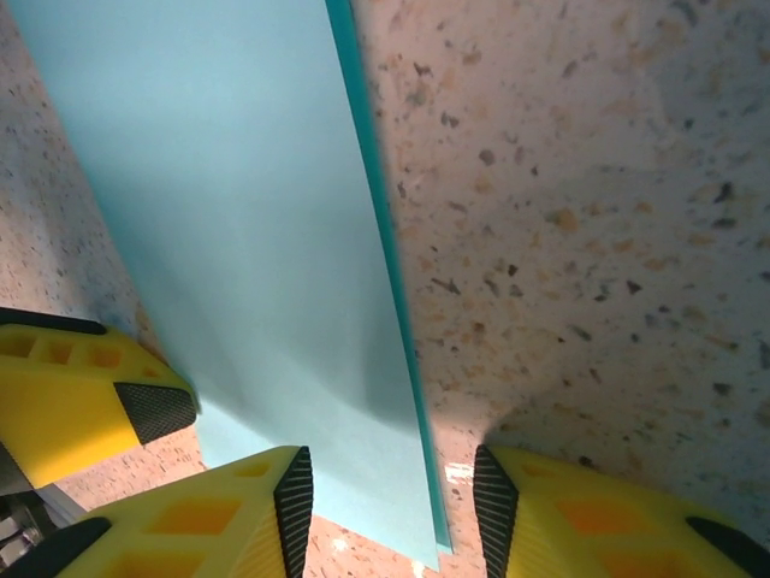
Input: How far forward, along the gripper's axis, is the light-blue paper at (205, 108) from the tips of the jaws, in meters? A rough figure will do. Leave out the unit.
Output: 0.03
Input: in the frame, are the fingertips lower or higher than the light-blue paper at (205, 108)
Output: lower
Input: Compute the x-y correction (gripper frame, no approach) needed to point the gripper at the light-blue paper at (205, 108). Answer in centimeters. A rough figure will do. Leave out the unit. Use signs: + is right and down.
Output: [-4, -6]
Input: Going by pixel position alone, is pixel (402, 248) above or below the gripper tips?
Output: above
